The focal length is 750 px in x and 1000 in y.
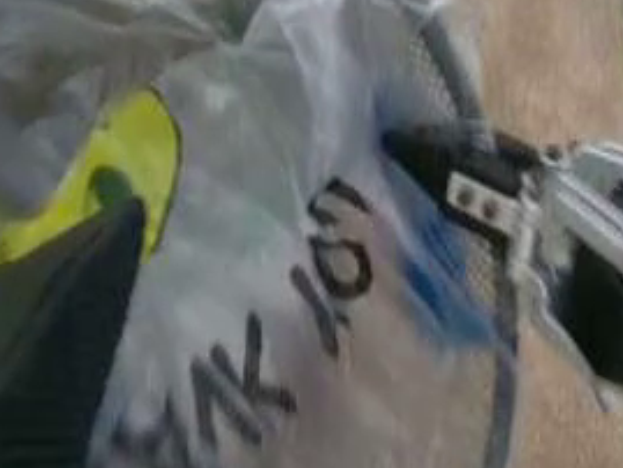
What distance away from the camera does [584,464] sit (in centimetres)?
63.6

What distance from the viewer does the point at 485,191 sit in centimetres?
27.2

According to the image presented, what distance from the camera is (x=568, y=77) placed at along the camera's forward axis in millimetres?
808

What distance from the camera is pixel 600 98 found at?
813 mm

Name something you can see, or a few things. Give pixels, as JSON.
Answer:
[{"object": "film", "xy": [195, 367]}]

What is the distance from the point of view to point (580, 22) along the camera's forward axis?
84.7 centimetres
